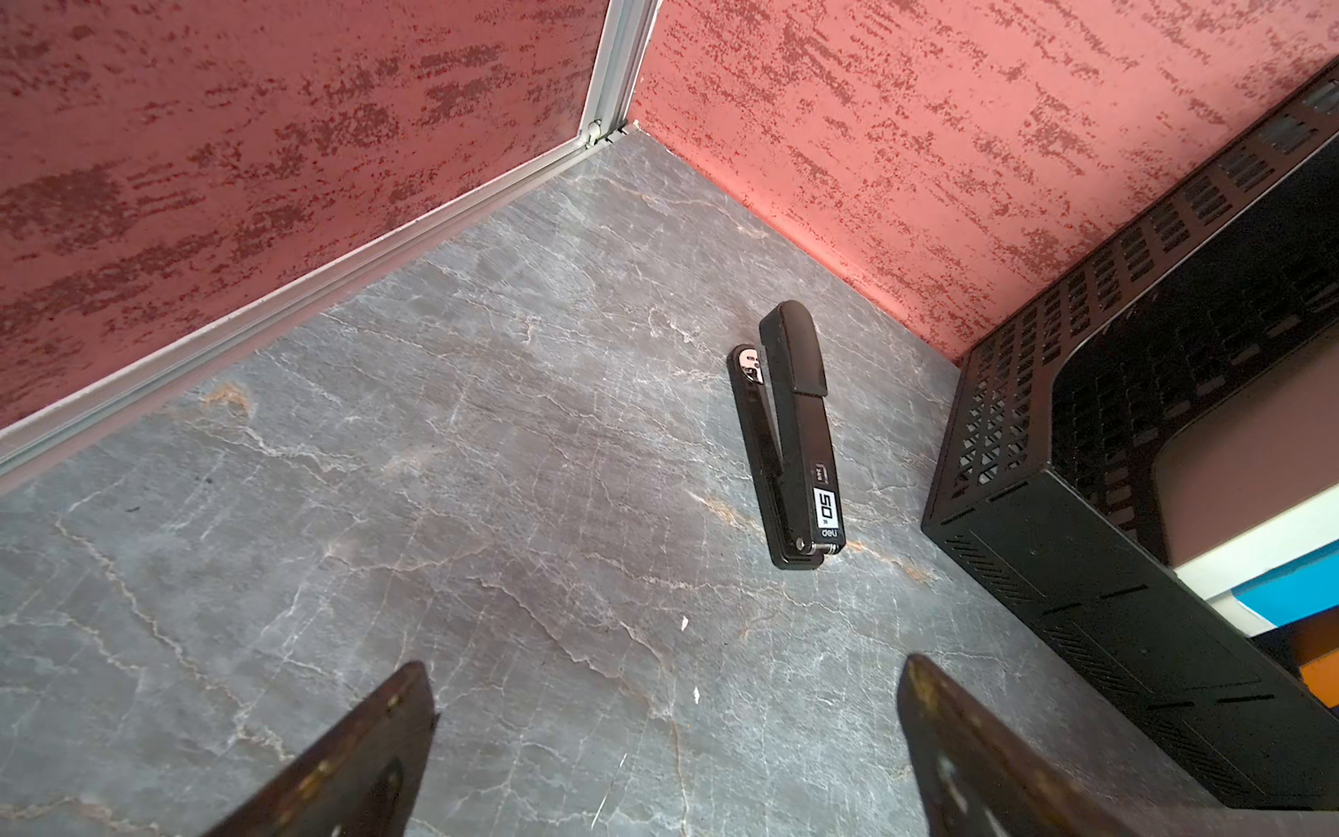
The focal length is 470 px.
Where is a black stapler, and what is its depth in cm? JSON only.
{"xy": [798, 435], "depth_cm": 26.4}
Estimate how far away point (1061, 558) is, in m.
0.28
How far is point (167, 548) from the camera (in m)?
0.17
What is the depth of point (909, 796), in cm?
22.8
